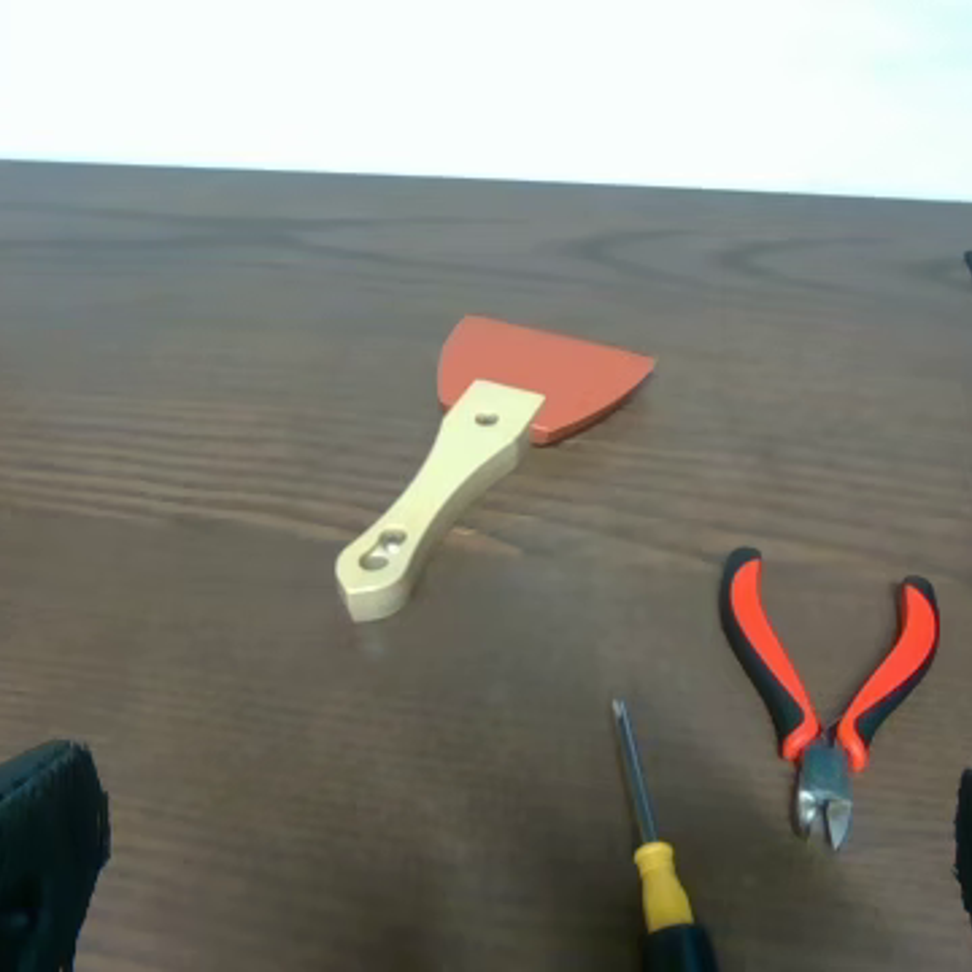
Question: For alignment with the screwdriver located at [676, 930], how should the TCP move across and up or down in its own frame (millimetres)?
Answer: The gripper should go 35 millimetres right and 118 millimetres down.

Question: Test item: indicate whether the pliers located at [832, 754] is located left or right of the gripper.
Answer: For the pliers located at [832, 754], it's right.

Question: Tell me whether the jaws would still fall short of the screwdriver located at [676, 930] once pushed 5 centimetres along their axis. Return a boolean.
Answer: true

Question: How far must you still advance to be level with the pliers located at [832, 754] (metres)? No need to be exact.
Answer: 0.12 metres in the pointing direction.

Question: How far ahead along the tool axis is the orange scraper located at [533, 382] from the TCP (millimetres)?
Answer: 298 millimetres along the approach axis.

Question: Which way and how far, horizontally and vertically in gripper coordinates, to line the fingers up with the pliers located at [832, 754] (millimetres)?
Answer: The sideways and vertical offset from the gripper's axis to the pliers located at [832, 754] is 87 millimetres right and 108 millimetres down.

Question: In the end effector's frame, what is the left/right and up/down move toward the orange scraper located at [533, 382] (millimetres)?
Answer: You'd move 1 millimetre left and 56 millimetres down.

